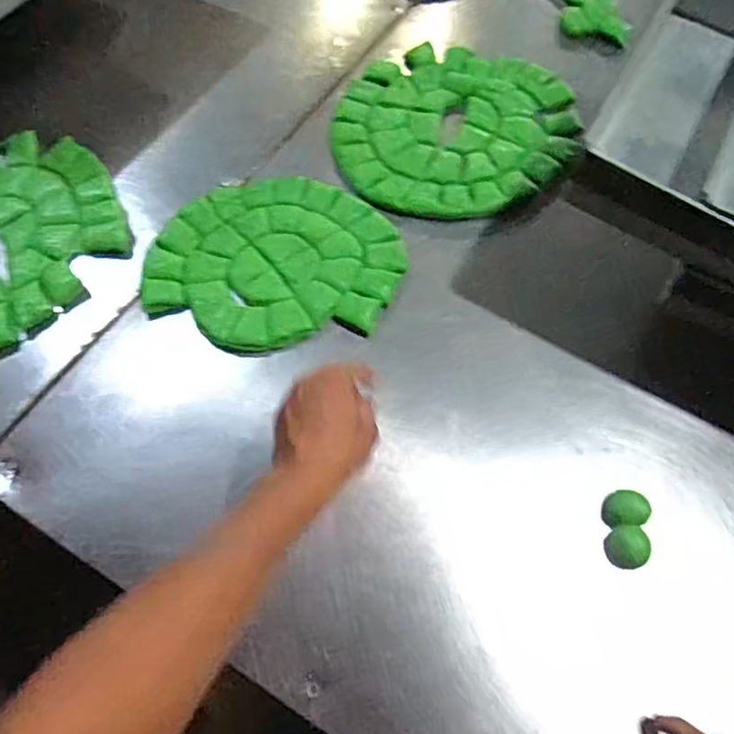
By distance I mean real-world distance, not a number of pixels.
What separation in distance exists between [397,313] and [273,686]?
36.6cm

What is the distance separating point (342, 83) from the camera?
84.7 cm

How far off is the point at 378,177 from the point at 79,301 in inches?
14.28

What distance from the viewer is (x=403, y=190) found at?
0.719 m

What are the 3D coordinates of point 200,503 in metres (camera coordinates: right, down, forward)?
(-0.148, 0.121, 0.555)

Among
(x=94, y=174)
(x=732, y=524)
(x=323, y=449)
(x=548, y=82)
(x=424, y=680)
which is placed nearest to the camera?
(x=323, y=449)

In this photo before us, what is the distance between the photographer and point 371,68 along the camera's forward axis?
0.838m

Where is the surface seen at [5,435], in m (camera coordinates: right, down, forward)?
(-0.349, 0.066, 0.606)

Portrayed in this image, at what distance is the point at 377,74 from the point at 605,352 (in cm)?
49.1

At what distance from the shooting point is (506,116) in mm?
778

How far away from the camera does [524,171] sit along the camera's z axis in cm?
72.4

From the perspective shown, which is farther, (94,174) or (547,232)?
(94,174)

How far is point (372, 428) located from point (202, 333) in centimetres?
25.2

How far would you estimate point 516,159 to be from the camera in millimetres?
737

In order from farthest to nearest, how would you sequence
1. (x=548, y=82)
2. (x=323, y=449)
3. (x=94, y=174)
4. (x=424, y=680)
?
(x=548, y=82) > (x=94, y=174) > (x=424, y=680) > (x=323, y=449)

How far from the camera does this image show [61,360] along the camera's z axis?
0.643 m

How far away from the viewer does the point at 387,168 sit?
732 millimetres

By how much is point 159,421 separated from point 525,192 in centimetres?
47.3

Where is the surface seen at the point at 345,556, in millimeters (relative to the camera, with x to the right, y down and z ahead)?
(-18, 164, 539)

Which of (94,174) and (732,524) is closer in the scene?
(732,524)

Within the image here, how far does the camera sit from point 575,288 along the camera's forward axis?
2.024 feet

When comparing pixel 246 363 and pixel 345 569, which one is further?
pixel 246 363

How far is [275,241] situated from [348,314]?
0.125m
